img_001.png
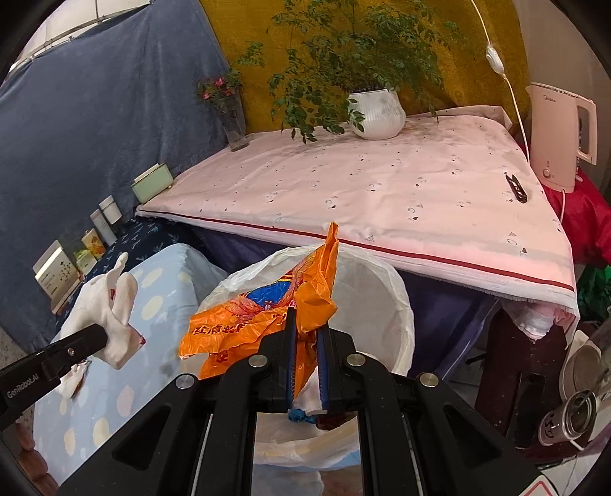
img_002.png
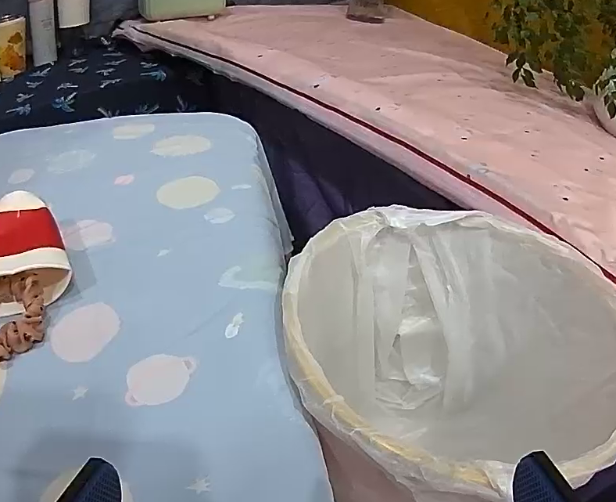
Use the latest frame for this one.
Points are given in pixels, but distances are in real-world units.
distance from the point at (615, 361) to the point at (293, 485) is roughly 24.4 cm
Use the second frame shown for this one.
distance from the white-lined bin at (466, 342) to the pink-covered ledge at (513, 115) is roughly 34.8 cm
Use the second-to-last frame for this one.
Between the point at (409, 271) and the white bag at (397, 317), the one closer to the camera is the white bag at (397, 317).
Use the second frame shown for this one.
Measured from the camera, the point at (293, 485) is 20.8 cm away.
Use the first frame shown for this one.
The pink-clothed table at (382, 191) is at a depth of 33.6 cm.
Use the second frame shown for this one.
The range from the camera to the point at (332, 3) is 130.9 cm.
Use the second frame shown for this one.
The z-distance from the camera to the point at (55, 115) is 74.2 cm.
